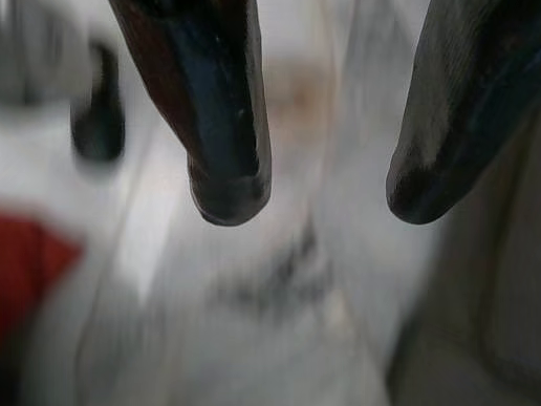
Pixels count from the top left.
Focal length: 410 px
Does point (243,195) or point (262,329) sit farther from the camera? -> point (262,329)
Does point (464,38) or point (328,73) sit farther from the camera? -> point (328,73)
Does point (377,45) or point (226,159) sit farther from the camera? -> point (377,45)
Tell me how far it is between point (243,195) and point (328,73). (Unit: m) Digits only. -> 0.606
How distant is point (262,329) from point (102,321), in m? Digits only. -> 0.235
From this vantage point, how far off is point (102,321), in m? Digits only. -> 0.604
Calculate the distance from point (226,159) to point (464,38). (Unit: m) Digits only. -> 0.041
